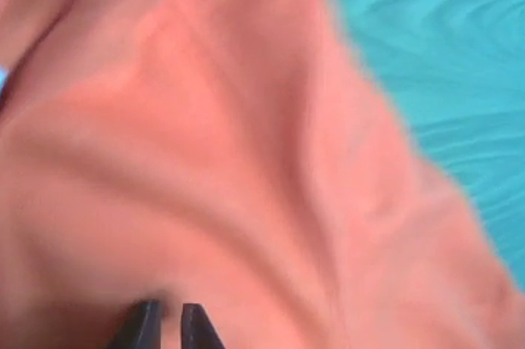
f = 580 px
Question: Is the orange cloth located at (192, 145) still farther away than 2 centimetres along the line the tool tip is pointing? (Y/N)
Answer: Y

Question: Relative to my fingertips, how far to the side is the orange cloth?
Answer: 0.6 centimetres right

